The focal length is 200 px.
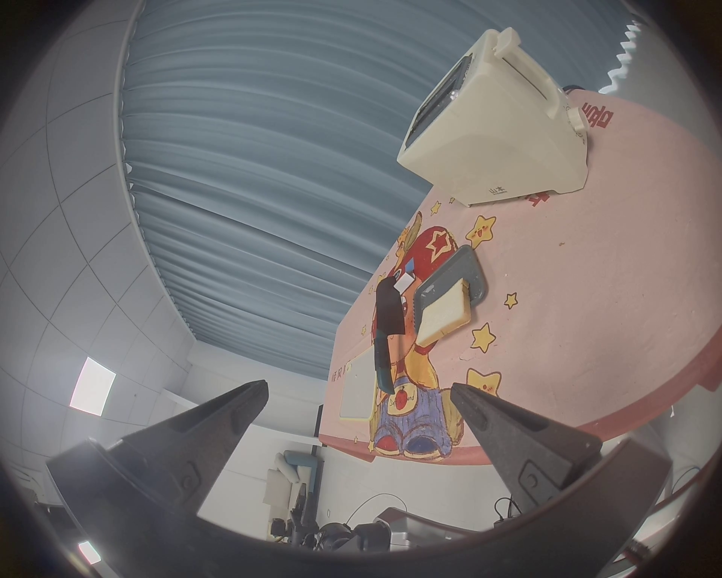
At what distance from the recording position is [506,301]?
202 mm

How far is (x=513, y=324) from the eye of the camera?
0.183 metres

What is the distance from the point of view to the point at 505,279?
8.33 inches

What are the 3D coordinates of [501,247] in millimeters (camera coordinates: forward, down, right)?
(231, -57, 194)

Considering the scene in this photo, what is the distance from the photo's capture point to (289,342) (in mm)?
2499

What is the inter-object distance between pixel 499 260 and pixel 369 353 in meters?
0.419

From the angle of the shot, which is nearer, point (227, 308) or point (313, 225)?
point (313, 225)

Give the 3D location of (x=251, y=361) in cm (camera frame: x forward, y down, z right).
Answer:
(329.7, 139.9, -207.8)

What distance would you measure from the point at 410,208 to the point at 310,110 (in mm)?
732

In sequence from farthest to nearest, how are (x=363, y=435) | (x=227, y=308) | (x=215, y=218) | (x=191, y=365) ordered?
(x=191, y=365), (x=227, y=308), (x=215, y=218), (x=363, y=435)

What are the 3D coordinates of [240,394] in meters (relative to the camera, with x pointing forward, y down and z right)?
(0.070, 0.046, -0.052)

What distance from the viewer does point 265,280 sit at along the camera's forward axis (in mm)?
1596

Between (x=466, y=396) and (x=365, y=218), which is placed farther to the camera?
(x=365, y=218)

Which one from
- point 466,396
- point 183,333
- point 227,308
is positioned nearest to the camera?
point 466,396

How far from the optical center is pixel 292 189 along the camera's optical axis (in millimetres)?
1047

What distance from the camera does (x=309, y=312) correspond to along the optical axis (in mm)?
1900

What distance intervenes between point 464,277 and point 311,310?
172.8 cm

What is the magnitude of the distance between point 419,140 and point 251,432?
13.606ft

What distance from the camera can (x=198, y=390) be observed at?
2.732 metres

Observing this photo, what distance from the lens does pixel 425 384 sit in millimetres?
286

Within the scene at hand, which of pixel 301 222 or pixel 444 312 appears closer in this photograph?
pixel 444 312

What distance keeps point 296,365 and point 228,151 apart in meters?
3.181

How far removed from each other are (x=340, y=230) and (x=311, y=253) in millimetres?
284
